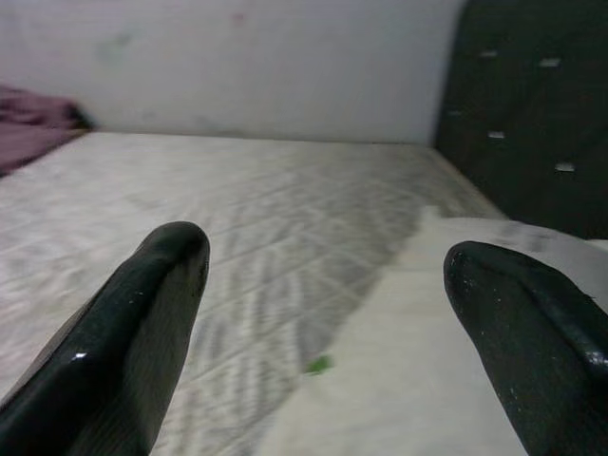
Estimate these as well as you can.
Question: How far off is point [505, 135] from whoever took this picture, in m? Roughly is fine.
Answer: 0.93 m.

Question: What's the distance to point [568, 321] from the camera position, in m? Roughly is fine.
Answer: The depth is 0.06 m.

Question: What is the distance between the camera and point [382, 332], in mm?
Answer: It's roughly 392 mm from the lens.

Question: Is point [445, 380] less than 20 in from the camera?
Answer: yes

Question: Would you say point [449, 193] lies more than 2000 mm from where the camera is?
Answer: no

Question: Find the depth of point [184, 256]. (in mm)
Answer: 84 mm from the camera.

